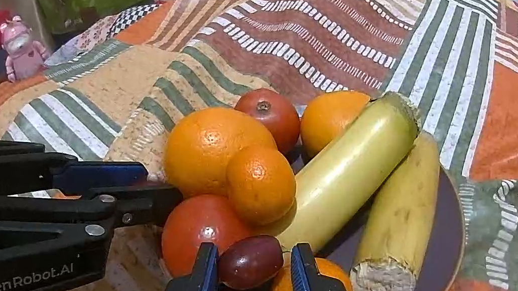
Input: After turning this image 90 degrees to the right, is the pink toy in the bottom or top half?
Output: Top.
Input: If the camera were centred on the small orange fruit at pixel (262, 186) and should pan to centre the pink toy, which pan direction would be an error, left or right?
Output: Right.
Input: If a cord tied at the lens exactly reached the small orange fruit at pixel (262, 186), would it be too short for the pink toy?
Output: Yes.
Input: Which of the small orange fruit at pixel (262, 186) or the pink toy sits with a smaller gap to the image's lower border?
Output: The small orange fruit.
